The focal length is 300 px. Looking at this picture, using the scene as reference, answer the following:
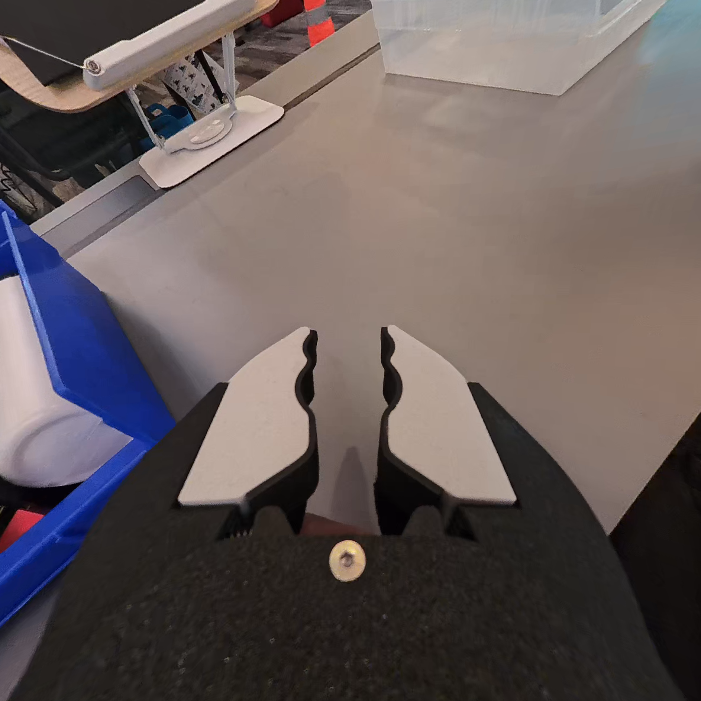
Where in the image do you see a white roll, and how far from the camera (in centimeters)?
(31, 389), 17.7 centimeters

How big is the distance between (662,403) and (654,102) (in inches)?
12.25

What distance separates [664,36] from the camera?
0.33m

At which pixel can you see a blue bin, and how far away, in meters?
(71, 365), 0.155 meters

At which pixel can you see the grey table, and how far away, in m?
(460,227), 0.263 m

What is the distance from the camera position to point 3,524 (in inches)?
8.01

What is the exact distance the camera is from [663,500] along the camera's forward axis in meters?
0.14

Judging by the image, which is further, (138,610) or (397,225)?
(397,225)

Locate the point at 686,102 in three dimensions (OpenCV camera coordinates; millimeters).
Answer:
(305, -226, 272)

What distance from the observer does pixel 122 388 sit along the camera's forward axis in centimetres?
19.1

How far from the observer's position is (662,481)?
0.484ft

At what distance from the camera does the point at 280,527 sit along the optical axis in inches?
2.22

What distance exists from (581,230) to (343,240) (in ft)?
0.64

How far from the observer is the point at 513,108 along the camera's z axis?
1.088 feet

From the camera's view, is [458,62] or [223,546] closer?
[223,546]

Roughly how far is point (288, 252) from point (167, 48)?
0.896 feet

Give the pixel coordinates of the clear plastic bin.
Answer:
[496, 38]

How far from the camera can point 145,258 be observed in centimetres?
36.1

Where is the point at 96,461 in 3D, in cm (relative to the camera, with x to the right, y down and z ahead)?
(-16.6, 7.2, 19.7)

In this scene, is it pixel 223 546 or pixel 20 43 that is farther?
pixel 20 43

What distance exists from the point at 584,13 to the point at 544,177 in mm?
146
